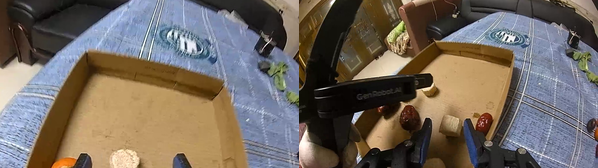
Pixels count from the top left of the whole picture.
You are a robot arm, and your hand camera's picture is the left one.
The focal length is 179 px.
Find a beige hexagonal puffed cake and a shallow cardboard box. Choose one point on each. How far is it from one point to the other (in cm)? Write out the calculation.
Beige hexagonal puffed cake: pixel (124, 162), depth ~ 15.8 cm
Shallow cardboard box: pixel (227, 102), depth ~ 22.0 cm
Offset across the image ~ 14.9 cm
Depth offset = 22.0 - 15.8 = 6.2 cm
Straight-line distance = sqrt(offset across the image**2 + depth offset**2) = sqrt(14.9**2 + 6.2**2) = 16.1 cm
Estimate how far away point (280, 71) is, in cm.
39.4
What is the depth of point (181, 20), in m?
0.429
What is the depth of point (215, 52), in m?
0.362
